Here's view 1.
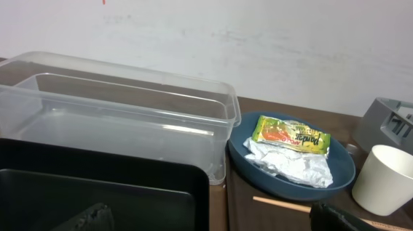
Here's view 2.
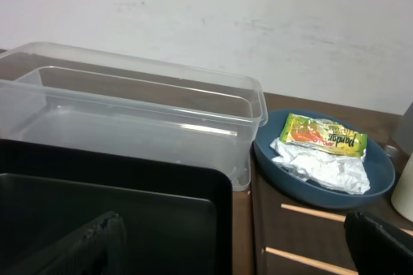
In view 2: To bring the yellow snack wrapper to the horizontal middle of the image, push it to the left.
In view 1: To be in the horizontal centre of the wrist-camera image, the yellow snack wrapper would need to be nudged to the left.
